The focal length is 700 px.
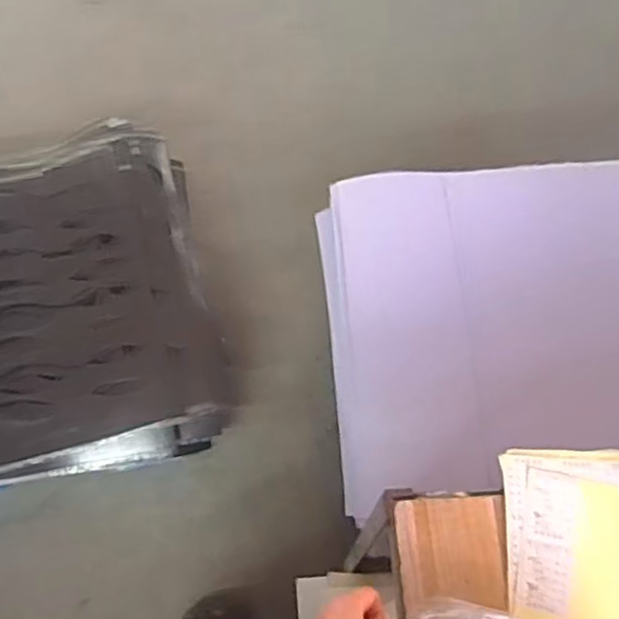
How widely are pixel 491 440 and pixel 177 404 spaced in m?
0.546

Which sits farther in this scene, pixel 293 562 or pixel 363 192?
pixel 293 562

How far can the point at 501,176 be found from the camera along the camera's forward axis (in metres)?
1.183

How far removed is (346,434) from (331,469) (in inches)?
10.72

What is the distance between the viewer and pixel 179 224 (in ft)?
4.621

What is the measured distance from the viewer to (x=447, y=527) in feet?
2.261

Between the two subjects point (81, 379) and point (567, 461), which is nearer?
point (567, 461)

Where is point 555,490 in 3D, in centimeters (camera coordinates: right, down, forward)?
(25.0, 18.4, 70.2)

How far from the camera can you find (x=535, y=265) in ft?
3.599

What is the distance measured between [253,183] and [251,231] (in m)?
0.115

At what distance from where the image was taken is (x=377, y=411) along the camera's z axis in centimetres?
110.7

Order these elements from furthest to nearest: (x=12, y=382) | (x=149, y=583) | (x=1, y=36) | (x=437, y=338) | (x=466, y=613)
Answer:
1. (x=1, y=36)
2. (x=149, y=583)
3. (x=12, y=382)
4. (x=437, y=338)
5. (x=466, y=613)

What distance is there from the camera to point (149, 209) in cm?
136.9

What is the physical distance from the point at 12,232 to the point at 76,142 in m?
0.242

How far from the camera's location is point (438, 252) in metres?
1.162

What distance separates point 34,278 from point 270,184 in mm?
542

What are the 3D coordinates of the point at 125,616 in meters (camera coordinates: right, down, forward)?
(-0.370, 0.617, 1.335)

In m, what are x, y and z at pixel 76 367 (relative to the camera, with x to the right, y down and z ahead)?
(-0.419, 0.105, 1.249)

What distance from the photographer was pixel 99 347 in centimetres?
126.5

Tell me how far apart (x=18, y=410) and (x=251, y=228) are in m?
0.611

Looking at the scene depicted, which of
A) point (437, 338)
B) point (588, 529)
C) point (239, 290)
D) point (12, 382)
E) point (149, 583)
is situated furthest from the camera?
point (239, 290)

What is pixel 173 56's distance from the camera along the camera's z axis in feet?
5.918

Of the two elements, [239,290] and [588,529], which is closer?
[588,529]
